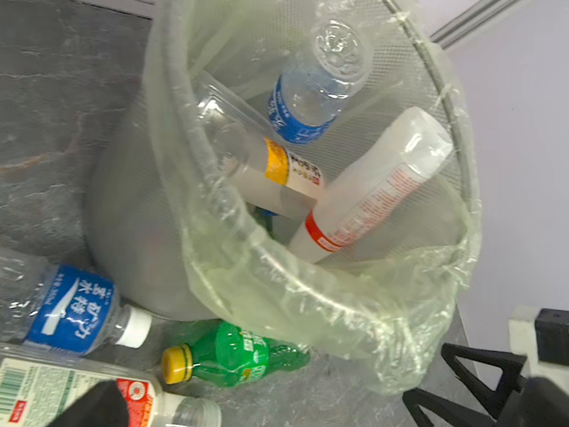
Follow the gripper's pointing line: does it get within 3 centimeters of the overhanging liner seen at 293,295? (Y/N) N
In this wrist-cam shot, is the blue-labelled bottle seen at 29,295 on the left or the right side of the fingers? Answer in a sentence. The blue-labelled bottle seen at 29,295 lies to the gripper's left.
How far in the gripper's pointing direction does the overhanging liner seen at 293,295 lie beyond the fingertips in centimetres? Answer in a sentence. The forward offset of the overhanging liner seen at 293,295 from the gripper's fingertips along the approach axis is 8.0 centimeters.
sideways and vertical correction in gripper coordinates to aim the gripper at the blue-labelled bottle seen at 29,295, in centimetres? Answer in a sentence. The gripper should go 21.3 centimeters to the left and 12.1 centimeters down.
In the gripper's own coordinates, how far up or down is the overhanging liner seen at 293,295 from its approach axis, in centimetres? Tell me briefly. Move the gripper 4.1 centimeters down.
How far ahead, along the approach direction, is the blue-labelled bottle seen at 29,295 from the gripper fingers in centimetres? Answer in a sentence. Only counting the approach direction, the blue-labelled bottle seen at 29,295 is forward of the fingertip plane by 16.8 centimeters.
